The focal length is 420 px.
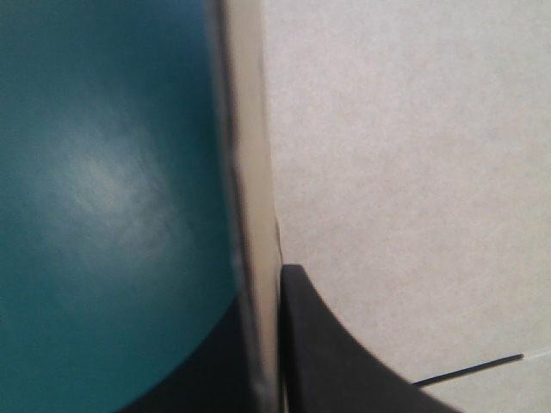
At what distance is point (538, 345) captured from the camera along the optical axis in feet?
0.72

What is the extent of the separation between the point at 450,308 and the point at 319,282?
6.7 cm

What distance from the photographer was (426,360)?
220mm

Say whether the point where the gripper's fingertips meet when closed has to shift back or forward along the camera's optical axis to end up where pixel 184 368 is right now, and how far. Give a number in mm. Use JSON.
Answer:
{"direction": "back", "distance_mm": 49}

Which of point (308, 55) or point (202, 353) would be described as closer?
point (202, 353)

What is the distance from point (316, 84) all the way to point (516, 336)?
0.16 metres

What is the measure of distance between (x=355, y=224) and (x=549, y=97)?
0.10 m

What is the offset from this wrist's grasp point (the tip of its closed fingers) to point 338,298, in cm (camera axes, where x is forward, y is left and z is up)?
(8.9, -3.1, -2.4)

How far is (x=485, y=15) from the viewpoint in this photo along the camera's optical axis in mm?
172

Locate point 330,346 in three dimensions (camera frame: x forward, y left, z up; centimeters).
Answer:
(7.7, -1.0, -2.9)

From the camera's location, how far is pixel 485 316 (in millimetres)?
214

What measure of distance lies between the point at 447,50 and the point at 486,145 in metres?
0.05

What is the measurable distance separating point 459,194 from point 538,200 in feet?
0.12

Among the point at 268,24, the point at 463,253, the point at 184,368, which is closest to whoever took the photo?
the point at 184,368

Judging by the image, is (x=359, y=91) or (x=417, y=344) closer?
(x=359, y=91)

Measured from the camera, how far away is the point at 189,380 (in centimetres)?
6.7

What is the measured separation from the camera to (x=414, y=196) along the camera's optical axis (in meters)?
0.20

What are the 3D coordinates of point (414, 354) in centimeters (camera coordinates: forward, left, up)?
(21.9, -7.3, -8.6)

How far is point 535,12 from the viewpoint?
17.3 centimetres

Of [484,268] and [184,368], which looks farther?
[484,268]

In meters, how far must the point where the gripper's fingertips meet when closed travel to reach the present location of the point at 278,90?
0.09

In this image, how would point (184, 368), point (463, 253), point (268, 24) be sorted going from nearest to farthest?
point (184, 368)
point (268, 24)
point (463, 253)

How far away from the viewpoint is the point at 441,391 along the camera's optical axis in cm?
22.6

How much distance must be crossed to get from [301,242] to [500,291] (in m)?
0.10

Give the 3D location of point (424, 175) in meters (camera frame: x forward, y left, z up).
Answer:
(0.192, -0.068, 0.004)

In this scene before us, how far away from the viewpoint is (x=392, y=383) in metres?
0.07

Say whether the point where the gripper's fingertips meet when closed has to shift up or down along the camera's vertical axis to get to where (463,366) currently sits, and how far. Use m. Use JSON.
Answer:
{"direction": "down", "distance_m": 0.062}
